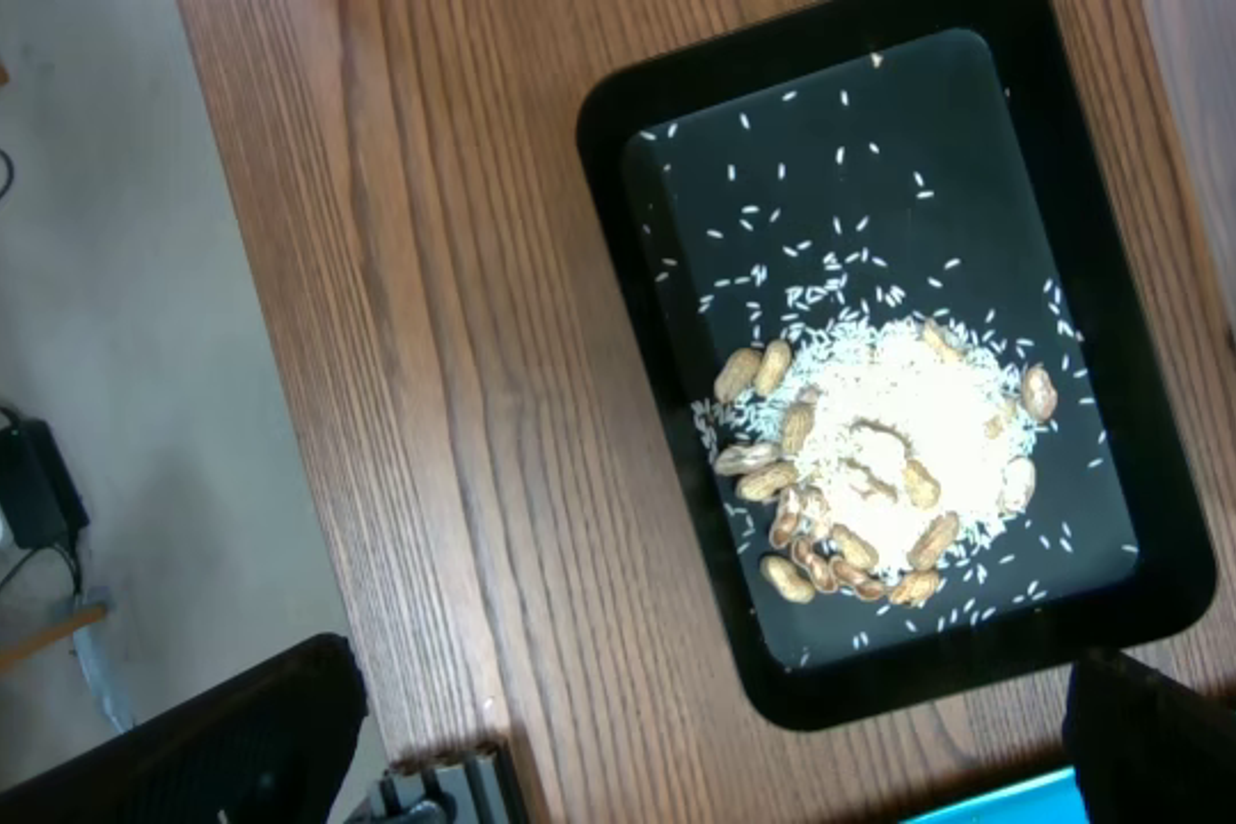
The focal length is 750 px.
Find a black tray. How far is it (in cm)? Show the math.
Location: (838, 662)
Edges: (663, 419), (1130, 280)
Apparent size = sqrt((1130 - 663)**2 + (419 - 280)**2) = 487 px
Real size ~ 19.4 cm
Distance from the camera = focal length * real size / apparent size = 750 * 19.4 / 487 = 29.9 cm
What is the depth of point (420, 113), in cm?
33.4
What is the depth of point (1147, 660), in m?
0.32
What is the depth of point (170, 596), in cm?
118.1
